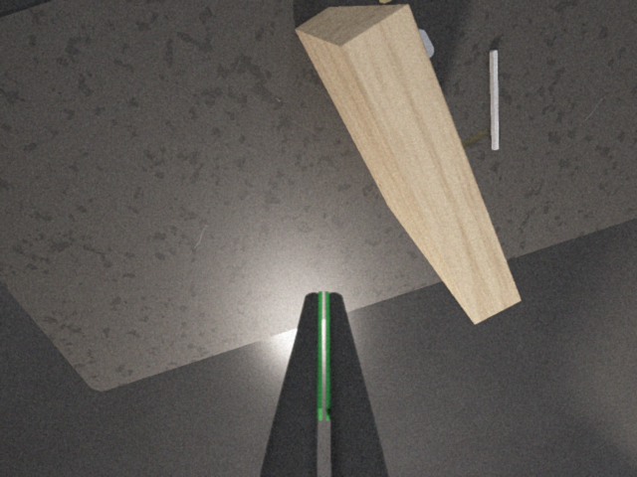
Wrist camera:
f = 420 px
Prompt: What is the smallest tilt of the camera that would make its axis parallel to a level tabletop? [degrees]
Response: 60 degrees

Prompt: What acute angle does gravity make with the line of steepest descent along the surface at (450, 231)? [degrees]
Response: 90 degrees

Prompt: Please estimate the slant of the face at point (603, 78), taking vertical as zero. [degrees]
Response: 90 degrees

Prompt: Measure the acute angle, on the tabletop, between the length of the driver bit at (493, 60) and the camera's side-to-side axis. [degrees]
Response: 77 degrees

